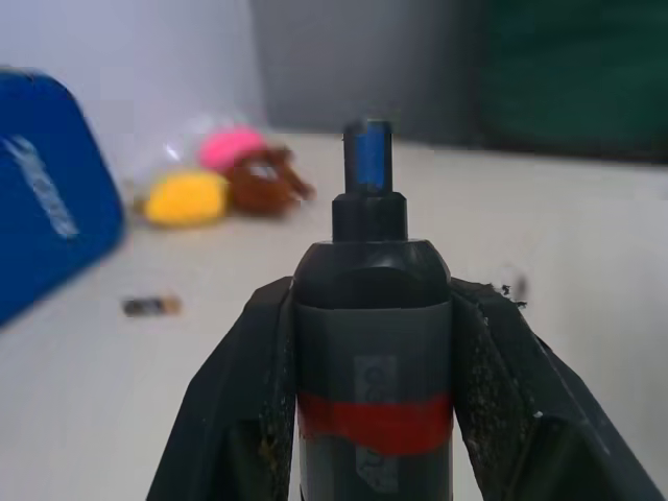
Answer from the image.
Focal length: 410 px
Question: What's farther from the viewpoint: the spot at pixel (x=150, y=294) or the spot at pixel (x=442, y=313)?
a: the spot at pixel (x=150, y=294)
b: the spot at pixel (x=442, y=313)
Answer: a

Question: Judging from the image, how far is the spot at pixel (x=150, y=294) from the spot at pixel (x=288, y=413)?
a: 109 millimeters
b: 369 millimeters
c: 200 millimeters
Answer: b

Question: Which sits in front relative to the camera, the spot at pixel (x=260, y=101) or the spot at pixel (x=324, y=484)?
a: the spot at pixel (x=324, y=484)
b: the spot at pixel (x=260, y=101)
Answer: a

